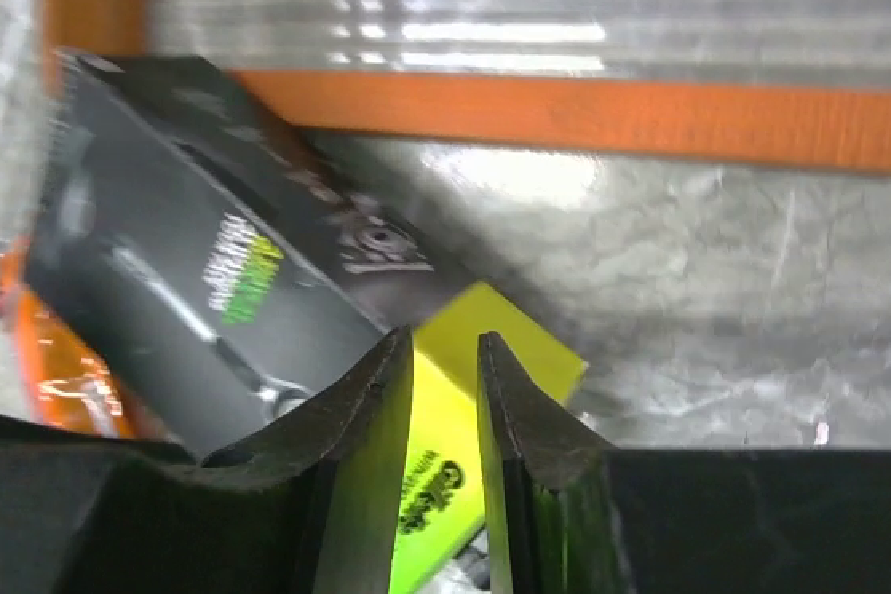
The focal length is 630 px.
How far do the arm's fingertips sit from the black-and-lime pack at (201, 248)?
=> 84 millimetres
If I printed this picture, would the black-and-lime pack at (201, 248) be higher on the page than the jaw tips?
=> yes
